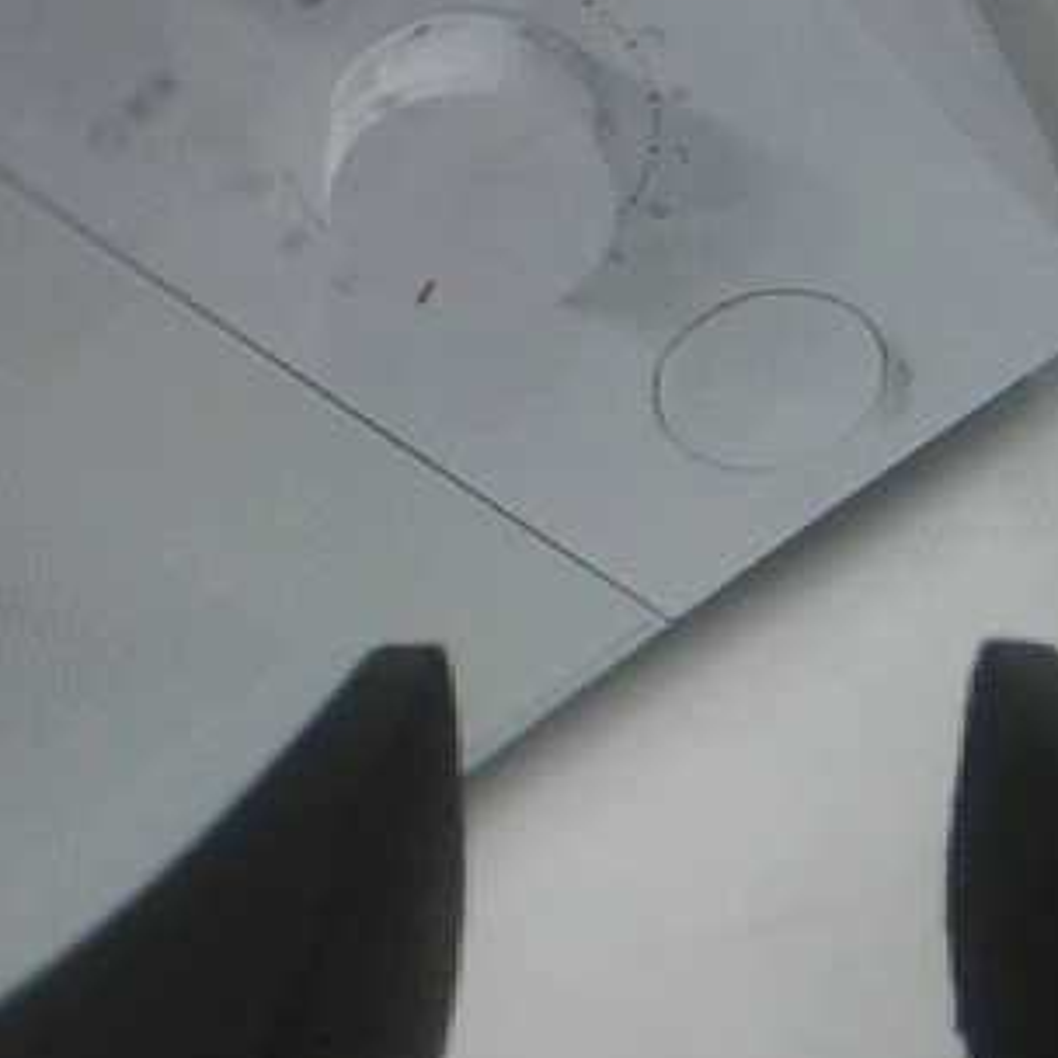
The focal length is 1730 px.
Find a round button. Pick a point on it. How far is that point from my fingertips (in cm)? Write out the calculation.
Where the fingertips would meet: pixel (697, 773), depth: about 12.0 cm
Round button: pixel (770, 377), depth: about 26.1 cm
Ahead = object depth - fingertip depth = 26.1 - 12.0 = 14.1 cm
Right of the fingertips: about 1.1 cm
Down from the fingertips: about -2.3 cm
Straight-line distance = sqrt(ahead^2 + right^2 + down^2) = sqrt(14.1^2 + 1.1^2 + (-2.3)^2) = 14.3 cm
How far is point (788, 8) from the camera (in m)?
0.223
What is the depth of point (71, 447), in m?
0.253
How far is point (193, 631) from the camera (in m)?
0.280
